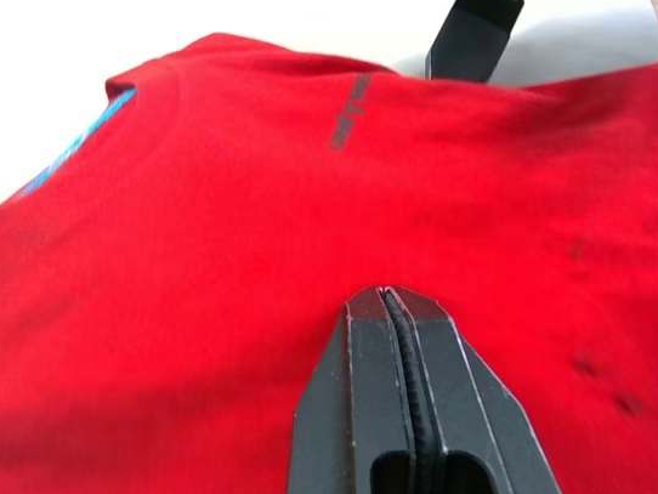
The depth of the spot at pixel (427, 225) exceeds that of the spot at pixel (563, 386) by 0.029 m.
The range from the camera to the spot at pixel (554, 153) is 0.132 m.
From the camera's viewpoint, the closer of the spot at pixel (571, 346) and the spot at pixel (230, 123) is the spot at pixel (571, 346).
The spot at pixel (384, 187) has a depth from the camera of 0.125 m.
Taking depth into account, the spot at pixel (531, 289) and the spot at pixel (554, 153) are 0.048 m apart.
